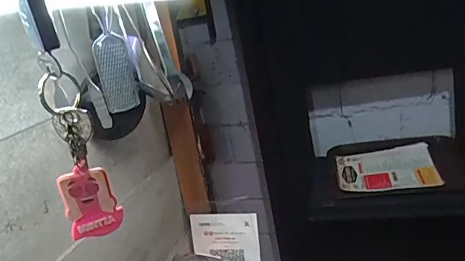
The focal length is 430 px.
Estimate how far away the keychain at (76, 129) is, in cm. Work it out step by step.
Opposite edges: (51, 73), (100, 236)
Physical size ≈ 9.6 cm
Size in pixels = sqrt((100 - 51)^2 + (236 - 73)^2) = 170 px
Distance from the camera = focal length * physical size / size in pixels = 430 * 9.6 / 170 = 24.3 cm
